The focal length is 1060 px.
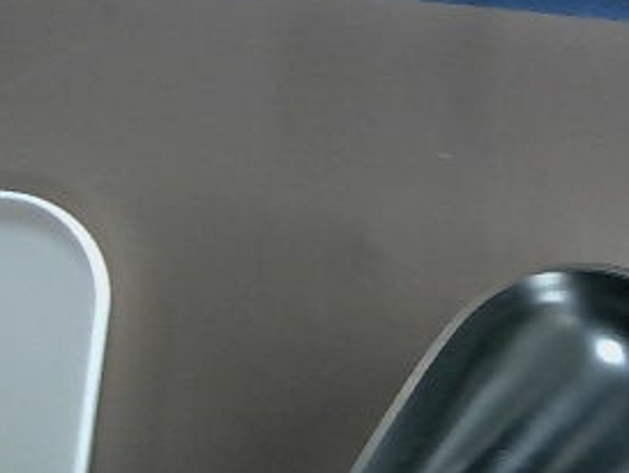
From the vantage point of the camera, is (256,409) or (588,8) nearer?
(588,8)

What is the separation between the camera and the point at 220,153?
37.0 cm

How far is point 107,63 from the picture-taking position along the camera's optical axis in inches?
14.87

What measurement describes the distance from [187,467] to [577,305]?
147mm

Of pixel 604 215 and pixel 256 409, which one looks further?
pixel 256 409

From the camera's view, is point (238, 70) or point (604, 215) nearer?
point (604, 215)

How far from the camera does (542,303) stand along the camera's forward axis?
31.4 cm

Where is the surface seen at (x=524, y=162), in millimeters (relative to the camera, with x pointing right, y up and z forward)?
(70, 25, 350)

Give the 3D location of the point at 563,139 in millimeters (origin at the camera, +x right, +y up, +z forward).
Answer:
(83, 32, 348)

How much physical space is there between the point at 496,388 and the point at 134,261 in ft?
0.438

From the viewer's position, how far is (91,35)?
1.243 ft

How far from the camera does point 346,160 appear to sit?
36.2cm

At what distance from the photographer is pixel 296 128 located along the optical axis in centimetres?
36.5

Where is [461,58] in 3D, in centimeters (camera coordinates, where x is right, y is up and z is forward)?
(5.0, 6.0, 35.4)

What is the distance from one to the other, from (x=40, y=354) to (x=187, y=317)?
0.052m

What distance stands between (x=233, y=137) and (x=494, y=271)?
0.328 ft

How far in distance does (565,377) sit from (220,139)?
0.465 feet

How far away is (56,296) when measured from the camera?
0.377m

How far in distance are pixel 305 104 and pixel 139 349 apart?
0.333 feet

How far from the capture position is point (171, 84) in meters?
0.373

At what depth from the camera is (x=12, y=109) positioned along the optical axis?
384 millimetres
